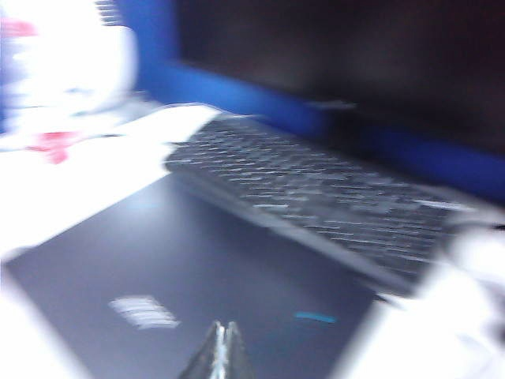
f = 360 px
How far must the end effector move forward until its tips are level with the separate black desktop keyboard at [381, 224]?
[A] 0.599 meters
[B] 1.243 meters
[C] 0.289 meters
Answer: C
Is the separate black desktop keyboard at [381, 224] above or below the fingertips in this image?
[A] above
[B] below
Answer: A
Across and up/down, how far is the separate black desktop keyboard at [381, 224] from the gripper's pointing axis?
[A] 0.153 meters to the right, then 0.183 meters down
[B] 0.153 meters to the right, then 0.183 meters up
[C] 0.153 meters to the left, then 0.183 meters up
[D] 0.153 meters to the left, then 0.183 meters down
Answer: A
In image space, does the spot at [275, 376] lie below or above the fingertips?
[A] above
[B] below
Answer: B
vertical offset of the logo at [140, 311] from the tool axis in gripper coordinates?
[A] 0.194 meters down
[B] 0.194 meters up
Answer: A
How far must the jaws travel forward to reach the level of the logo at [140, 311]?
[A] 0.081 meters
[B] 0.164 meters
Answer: B
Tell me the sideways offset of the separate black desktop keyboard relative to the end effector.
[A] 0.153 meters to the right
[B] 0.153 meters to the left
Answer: A
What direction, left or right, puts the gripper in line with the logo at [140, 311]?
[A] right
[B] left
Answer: B
